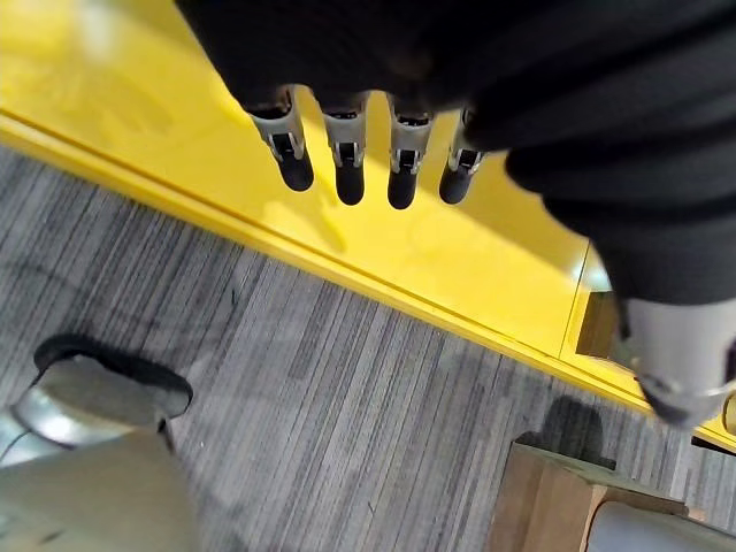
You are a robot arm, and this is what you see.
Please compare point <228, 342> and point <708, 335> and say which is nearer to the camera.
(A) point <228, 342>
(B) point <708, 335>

B

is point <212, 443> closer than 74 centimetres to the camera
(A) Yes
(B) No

A

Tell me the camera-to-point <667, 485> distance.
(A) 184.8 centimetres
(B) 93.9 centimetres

B

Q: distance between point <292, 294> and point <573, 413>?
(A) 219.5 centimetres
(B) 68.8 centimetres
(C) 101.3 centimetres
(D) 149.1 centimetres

B

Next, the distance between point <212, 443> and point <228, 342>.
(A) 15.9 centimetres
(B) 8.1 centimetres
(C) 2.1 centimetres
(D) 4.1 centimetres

A

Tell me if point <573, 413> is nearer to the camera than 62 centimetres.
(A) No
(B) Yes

A

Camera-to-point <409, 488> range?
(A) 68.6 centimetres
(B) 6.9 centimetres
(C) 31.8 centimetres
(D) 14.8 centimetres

A

